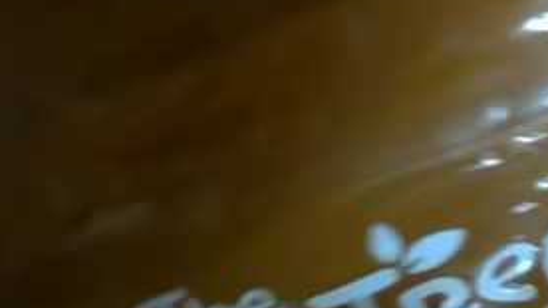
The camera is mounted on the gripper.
the bag at (273, 120) depth from viewpoint - 10 centimeters
distance camera to the surface at (301, 239) - 10 centimeters
measured distance the surface at (246, 237) to the bag at (273, 120) - 2 centimeters
lens-to-surface at (187, 128) distance - 10 centimeters
the surface at (243, 18) depth - 9 centimeters
